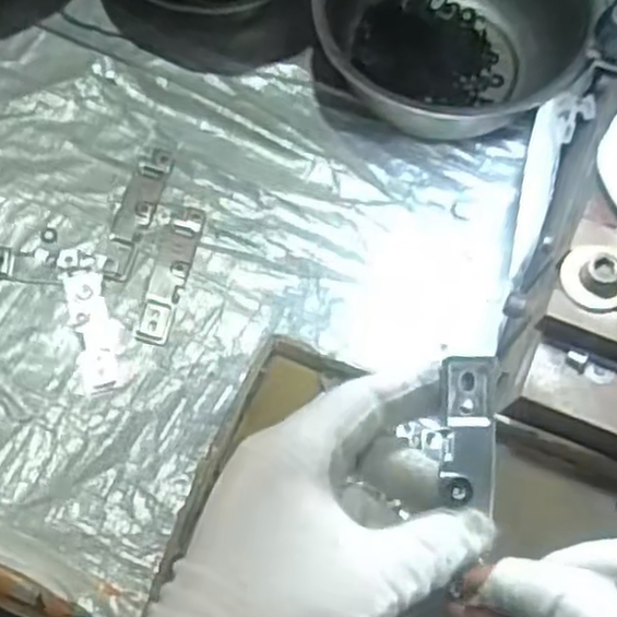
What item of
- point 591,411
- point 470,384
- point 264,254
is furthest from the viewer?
point 264,254

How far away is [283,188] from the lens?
50.0 cm

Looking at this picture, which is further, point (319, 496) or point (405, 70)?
point (405, 70)

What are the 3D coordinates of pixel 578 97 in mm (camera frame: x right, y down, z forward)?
(146, -114, 465)

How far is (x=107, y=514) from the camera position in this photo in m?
0.410

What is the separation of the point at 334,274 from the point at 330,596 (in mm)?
270

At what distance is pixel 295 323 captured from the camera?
466mm

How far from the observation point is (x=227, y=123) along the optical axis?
51.2cm

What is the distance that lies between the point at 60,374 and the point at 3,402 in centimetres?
3.6

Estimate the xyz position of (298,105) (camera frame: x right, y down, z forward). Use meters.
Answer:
(-0.007, -0.128, 0.525)

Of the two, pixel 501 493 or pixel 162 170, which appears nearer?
pixel 501 493

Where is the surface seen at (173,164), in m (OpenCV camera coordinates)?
(-0.084, -0.089, 0.500)

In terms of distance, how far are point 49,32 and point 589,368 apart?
39.7 cm

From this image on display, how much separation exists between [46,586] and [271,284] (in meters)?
0.213

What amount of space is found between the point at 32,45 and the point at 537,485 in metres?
0.415

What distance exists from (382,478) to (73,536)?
0.201 m

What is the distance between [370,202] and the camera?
1.643ft

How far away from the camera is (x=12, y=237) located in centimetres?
47.7

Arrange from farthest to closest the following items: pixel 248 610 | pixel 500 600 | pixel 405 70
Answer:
pixel 405 70 > pixel 500 600 > pixel 248 610

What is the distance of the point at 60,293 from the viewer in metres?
0.465

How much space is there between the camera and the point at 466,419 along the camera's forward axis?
0.940 ft

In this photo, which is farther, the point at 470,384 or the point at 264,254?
the point at 264,254

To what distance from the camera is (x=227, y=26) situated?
1.831 feet
